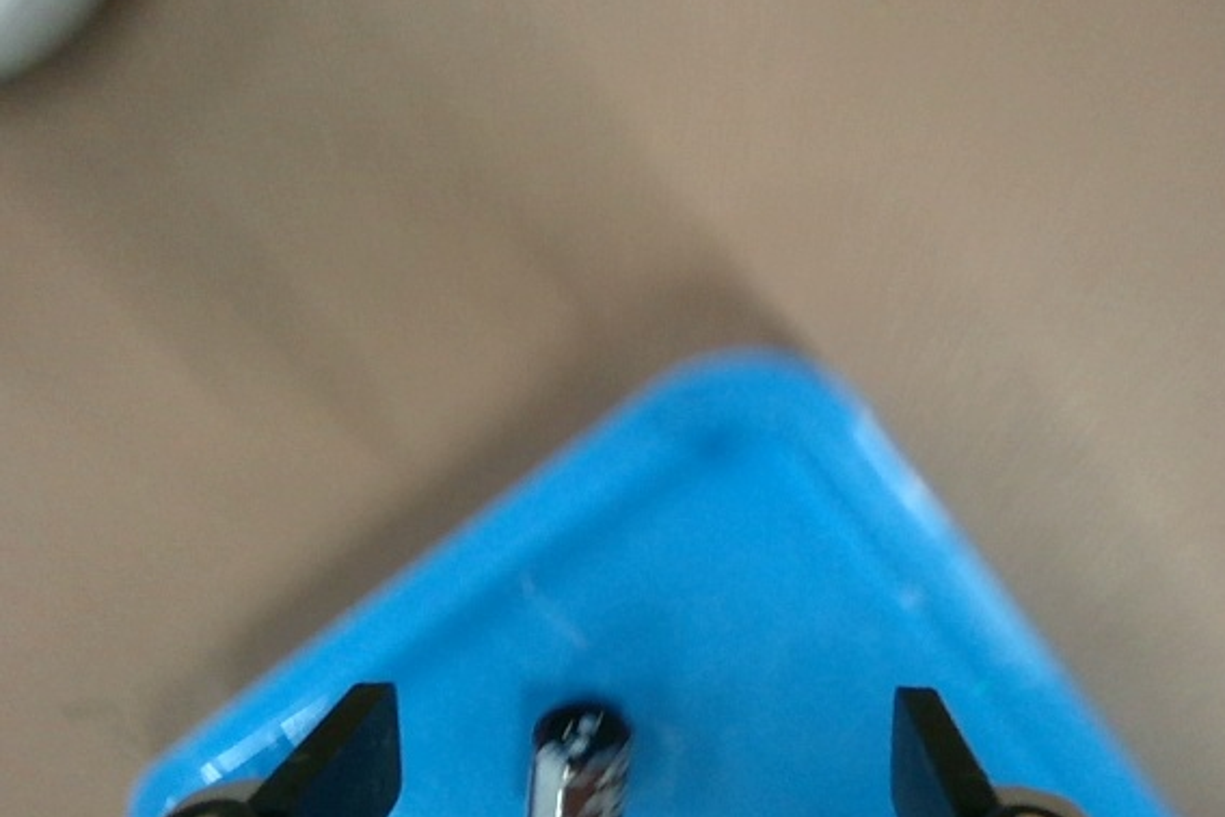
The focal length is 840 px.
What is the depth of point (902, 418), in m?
0.24
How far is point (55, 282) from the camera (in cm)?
23.8
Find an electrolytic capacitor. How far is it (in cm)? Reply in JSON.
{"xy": [580, 792], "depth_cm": 26.3}
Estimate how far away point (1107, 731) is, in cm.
26.4
